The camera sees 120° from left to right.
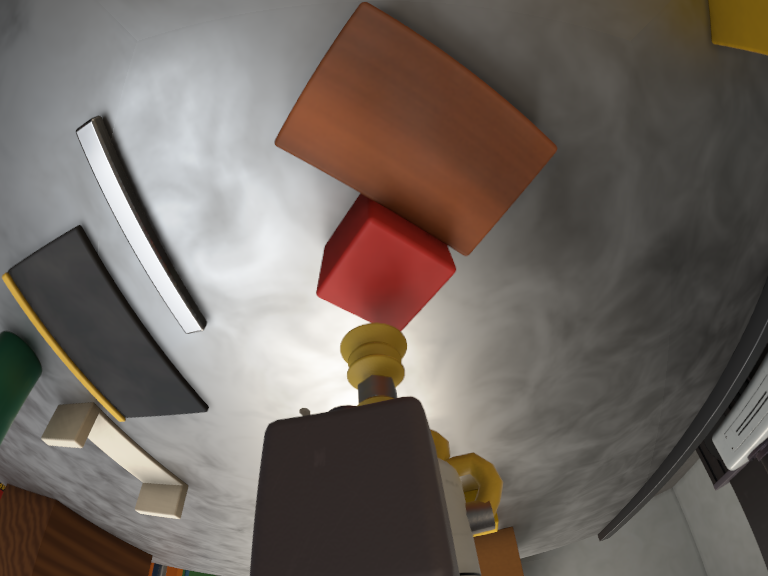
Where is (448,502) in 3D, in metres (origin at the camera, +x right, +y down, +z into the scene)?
(0.014, 0.048, 0.072)

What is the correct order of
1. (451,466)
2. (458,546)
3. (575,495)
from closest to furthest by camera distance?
1. (458,546)
2. (451,466)
3. (575,495)

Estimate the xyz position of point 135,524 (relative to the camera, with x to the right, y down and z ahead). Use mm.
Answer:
(-482, 459, 487)

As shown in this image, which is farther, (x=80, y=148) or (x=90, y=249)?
(x=90, y=249)

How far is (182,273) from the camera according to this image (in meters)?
0.176

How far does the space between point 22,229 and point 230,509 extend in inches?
15.52

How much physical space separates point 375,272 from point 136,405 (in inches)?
9.53

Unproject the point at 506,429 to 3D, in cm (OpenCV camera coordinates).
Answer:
(10.2, 11.8, 27.8)

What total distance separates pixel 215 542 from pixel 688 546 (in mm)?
5754

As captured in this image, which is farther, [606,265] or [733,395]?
[733,395]

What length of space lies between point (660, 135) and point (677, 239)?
0.241 feet

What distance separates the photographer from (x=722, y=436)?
0.405m

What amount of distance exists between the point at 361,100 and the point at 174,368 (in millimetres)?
205

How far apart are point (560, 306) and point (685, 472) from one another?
5448 mm

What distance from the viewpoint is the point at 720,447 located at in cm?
40.8

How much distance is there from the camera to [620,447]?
0.336 metres

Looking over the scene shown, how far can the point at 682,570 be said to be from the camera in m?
2.545

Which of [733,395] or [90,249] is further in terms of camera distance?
[733,395]

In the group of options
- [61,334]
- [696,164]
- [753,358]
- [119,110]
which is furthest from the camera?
[753,358]

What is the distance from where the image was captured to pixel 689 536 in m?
2.857

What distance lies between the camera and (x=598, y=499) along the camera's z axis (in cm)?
45.3

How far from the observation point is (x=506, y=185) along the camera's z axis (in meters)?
0.131

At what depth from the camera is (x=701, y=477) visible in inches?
113.61
